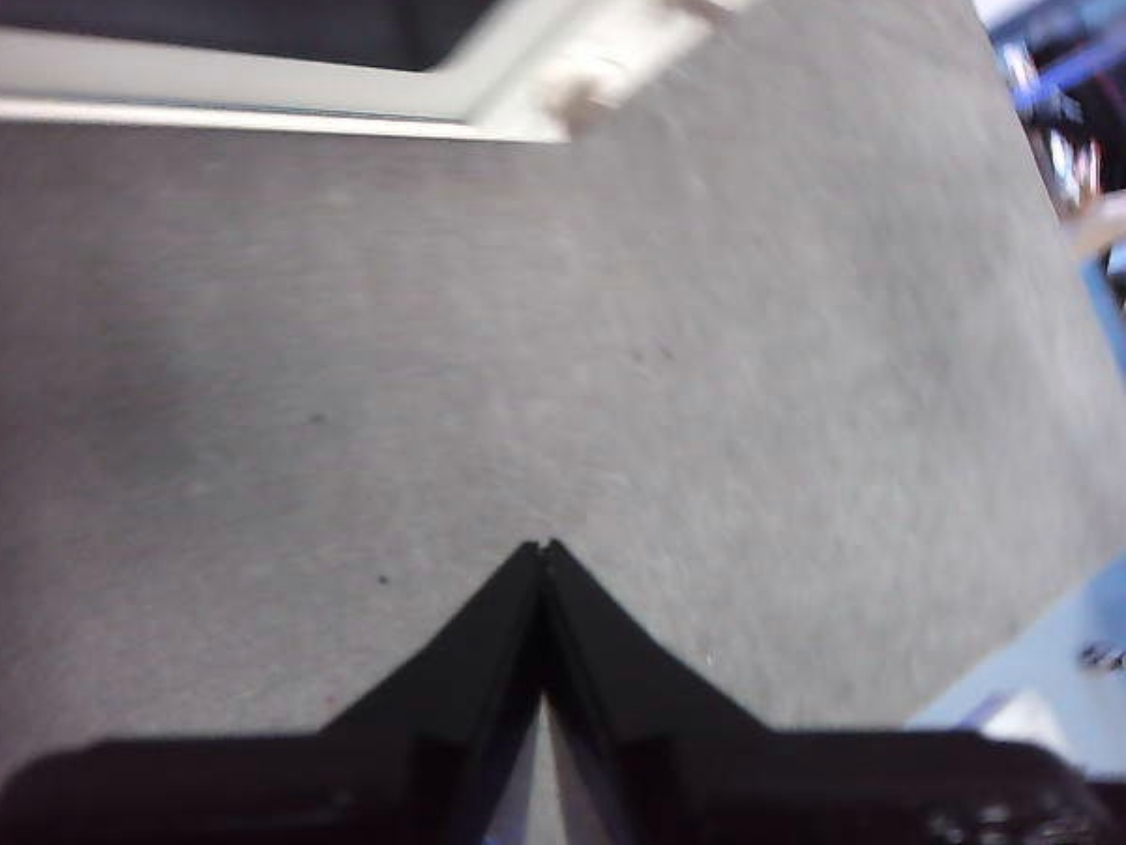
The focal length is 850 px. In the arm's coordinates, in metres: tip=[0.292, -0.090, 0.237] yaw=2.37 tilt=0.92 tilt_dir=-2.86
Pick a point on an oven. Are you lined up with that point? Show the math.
Oven: pixel (489, 60)
Where the gripper would land if it went straight down: (196, 700)
Offset right in the image ≈ 0.060 m
Offset up in the image ≈ 0.245 m
Image right, in the arm's axes = (cos(yaw), sin(yaw)) = (cos(2.37), sin(2.37)) = (-0.717, 0.697)
Image up, in the arm's axes = (-sin(yaw), cos(yaw)) = (-0.697, -0.717)
Move = offset right × image right + offset up × image up = 0.060 × (-0.717, 0.697) + 0.245 × (-0.697, -0.717) = (-0.214, -0.134) m
Goal = tip + move = (0.292, -0.090) + (-0.214, -0.134) = (0.078, -0.224) m
Length of the move = √((-0.214)² + (-0.134)²) = 0.252 m
Lined up (within 0.02 m)? 0.252 ≥ 0.02, so no
